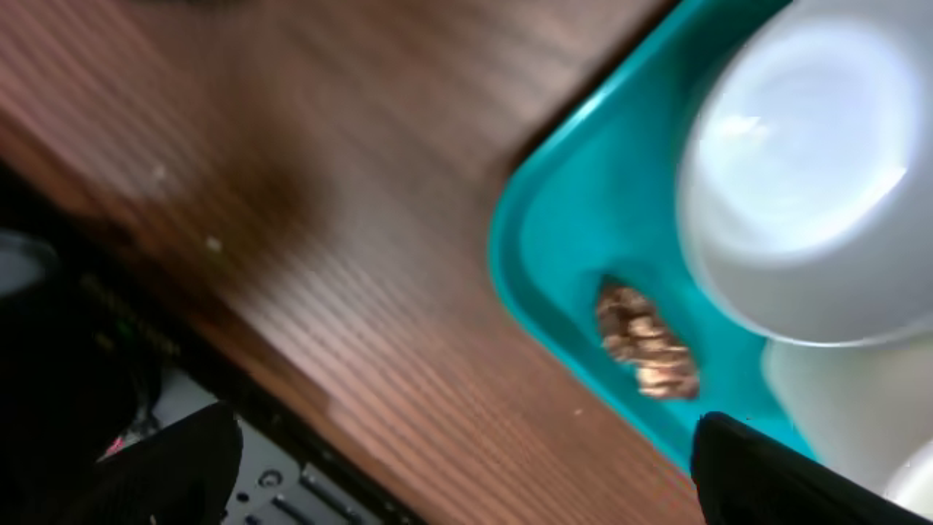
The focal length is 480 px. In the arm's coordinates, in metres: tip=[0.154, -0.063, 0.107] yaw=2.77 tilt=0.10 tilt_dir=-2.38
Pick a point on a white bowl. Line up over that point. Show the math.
White bowl: pixel (795, 174)
Going straight down, the gripper lands at: (454, 248)
Gap right in the picture ≈ 0.134 m
Gap up in the picture ≈ 0.034 m
Picture right, in the arm's axes = (cos(yaw), sin(yaw)) = (cos(2.77), sin(2.77)) = (-0.932, 0.363)
Picture up, in the arm's axes = (-sin(yaw), cos(yaw)) = (-0.363, -0.932)
Move = gap right × picture right + gap up × picture up = 0.134 × (-0.932, 0.363) + 0.034 × (-0.363, -0.932) = (-0.137, 0.017) m
Target = tip + move = (0.154, -0.063) + (-0.137, 0.017) = (0.017, -0.046) m
Length of the move = √((-0.137)² + 0.017²) = 0.138 m
Lined up already (within 0.02 m)? 0.138 ≥ 0.02, so no
